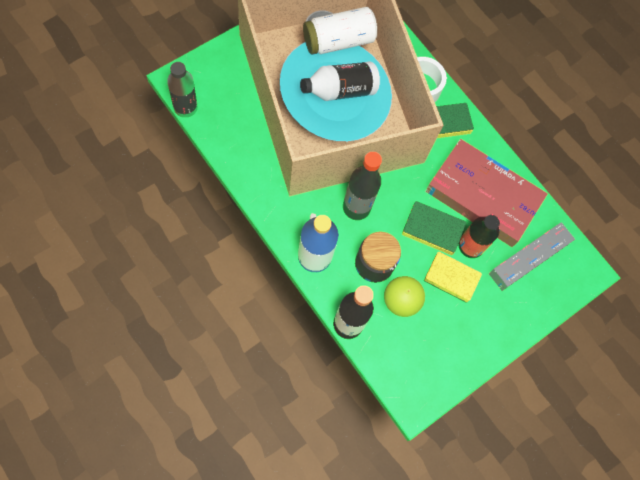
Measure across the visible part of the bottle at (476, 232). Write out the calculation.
True span: about 5.3 cm
Edges: (469, 226), (490, 244)
Span in pixels = sqrt((490 - 469)^2 + (244 - 226)^2) = 28 px
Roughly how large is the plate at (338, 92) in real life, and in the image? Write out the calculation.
True span: about 23.5 cm
Edges: (281, 89), (391, 95)
Span in pixels = sqrt((391 - 281)^2 + (95 - 89)^2) = 110 px
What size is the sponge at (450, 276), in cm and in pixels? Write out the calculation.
True span: about 9.6 cm
Edges: (430, 266), (474, 288)
Span in pixels = sqrt((474 - 430)^2 + (288 - 266)^2) = 49 px
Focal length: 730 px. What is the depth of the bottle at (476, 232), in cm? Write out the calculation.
Distance from the camera = focal length * true span / span in pixels = 730 * 5.3 / 28 = 138.2 cm
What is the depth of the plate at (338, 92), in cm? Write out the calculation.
Distance from the camera = focal length * true span / span in pixels = 730 * 23.5 / 110 = 156.0 cm
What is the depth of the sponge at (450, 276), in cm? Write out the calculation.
Distance from the camera = focal length * true span / span in pixels = 730 * 9.6 / 49 = 143.0 cm
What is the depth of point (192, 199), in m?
2.29
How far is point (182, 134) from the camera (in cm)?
235.5
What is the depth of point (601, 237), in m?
2.35
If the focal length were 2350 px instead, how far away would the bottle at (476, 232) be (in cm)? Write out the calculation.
Distance from the camera = focal length * true span / span in pixels = 2350 * 5.3 / 28 = 444.8 cm
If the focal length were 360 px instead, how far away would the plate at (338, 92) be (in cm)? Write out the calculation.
Distance from the camera = focal length * true span / span in pixels = 360 * 23.5 / 110 = 76.9 cm
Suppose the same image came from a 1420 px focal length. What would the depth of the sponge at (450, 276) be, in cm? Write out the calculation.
Distance from the camera = focal length * true span / span in pixels = 1420 * 9.6 / 49 = 278.2 cm
